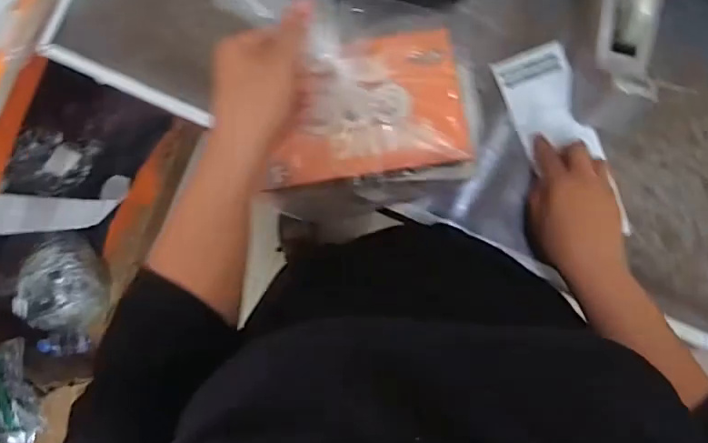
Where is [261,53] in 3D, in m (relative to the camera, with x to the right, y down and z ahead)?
(-0.065, -0.118, 0.378)

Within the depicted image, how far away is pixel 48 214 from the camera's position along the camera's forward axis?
2.819 feet

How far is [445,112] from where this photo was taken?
0.45 metres

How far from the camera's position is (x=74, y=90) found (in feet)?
3.67

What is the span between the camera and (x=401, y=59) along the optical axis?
1.427ft

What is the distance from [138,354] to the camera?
349mm

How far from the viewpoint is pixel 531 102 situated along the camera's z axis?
539mm

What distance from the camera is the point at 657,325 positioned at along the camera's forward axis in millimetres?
410

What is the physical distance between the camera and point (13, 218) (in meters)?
0.75

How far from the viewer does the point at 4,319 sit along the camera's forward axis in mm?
1165
